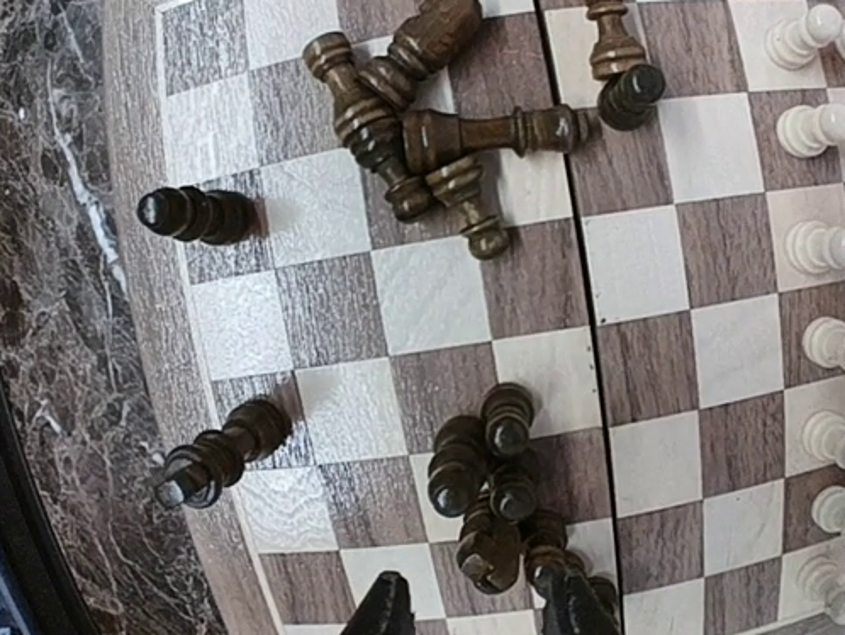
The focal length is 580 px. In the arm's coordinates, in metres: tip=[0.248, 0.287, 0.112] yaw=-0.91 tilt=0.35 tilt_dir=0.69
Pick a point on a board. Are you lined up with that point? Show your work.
Board: at (645, 301)
Spot straight below the gripper: (480, 505)
Offset right in the image ≈ 0.047 m
Offset up in the image ≈ 0.046 m
Image right, in the arm's axes = (cos(yaw), sin(yaw)) = (cos(-0.91), sin(-0.91)) = (0.614, -0.790)
Image up, in the arm's axes = (-sin(yaw), cos(yaw)) = (0.790, 0.614)
Move = offset right · image right + offset up · image up = 0.047 · (0.614, -0.790) + 0.046 · (0.790, 0.614) = (0.065, -0.009) m
Goal = tip + move = (0.248, 0.287) + (0.065, -0.009) = (0.313, 0.278) m
Length of the move = √(0.065² + (-0.009)²) = 0.066 m
Lined up (within 0.02 m)? 0.066 ≥ 0.02, so no
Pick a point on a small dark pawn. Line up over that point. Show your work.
Small dark pawn: at (630, 97)
Spot straight below the gripper: (480, 505)
Offset right in the image ≈ 0.036 m
Offset up in the image ≈ 0.097 m
Image right, in the arm's axes = (cos(yaw), sin(yaw)) = (cos(-0.91), sin(-0.91)) = (0.614, -0.790)
Image up, in the arm's axes = (-sin(yaw), cos(yaw)) = (0.790, 0.614)
Move = offset right · image right + offset up · image up = 0.036 · (0.614, -0.790) + 0.097 · (0.790, 0.614) = (0.099, 0.031) m
Goal = tip + move = (0.248, 0.287) + (0.099, 0.031) = (0.347, 0.318) m
Length of the move = √(0.099² + 0.031²) = 0.104 m
Already lined up (within 0.02 m)? 0.104 ≥ 0.02, so no
